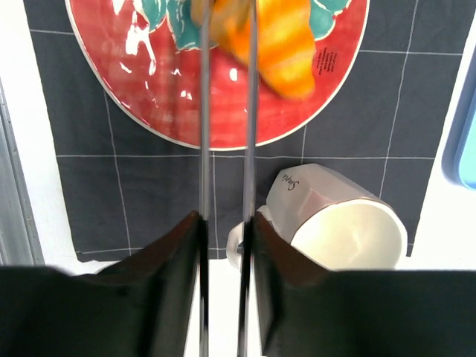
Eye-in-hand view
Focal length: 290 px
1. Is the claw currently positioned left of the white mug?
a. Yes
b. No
a
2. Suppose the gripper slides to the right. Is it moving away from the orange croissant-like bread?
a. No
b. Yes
a
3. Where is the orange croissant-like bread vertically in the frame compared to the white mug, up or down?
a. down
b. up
b
